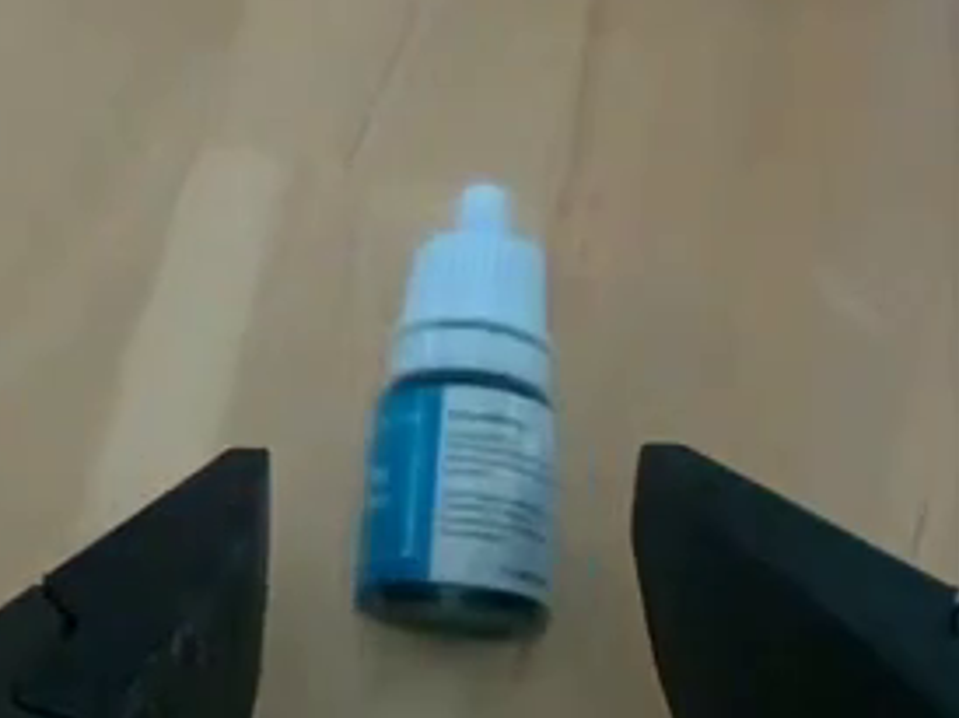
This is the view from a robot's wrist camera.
How wide does the hand have to open to take the blue food coloring bottle? Tell me briefly.
Roughly 19 millimetres.
Please tell me the depth of the blue food coloring bottle as seen from the camera. Tell me briefly.
The camera is 117 millimetres from the blue food coloring bottle.
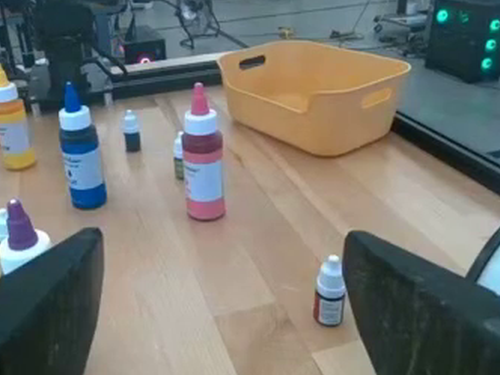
How wide does the hand have to open to take the pink-red bottle at (204, 158)? Tell me briefly.
Roughly 32 millimetres.
Please tell me the depth of the yellow bottle at (8, 122) as seen from the camera. Tell me briefly.
The camera is 516 millimetres from the yellow bottle at (8, 122).
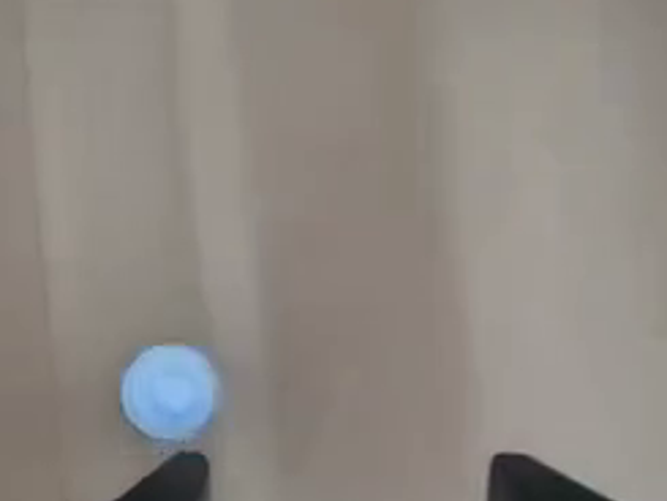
How wide does the hand have to open to take the pale cap? Tell me briefly.
Roughly 22 millimetres.
Please tell me the depth of the pale cap as seen from the camera. Tell me briefly.
The camera is 192 millimetres from the pale cap.
